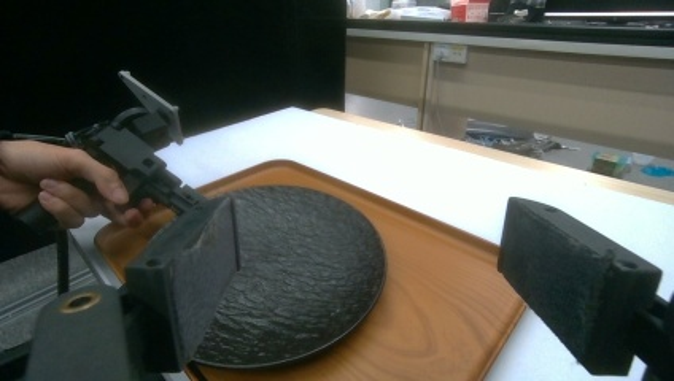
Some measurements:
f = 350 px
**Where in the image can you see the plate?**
(302, 254)

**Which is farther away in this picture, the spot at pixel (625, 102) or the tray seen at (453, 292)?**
The spot at pixel (625, 102)

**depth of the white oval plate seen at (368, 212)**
No white oval plate in view

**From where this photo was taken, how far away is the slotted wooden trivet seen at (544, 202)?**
Not visible

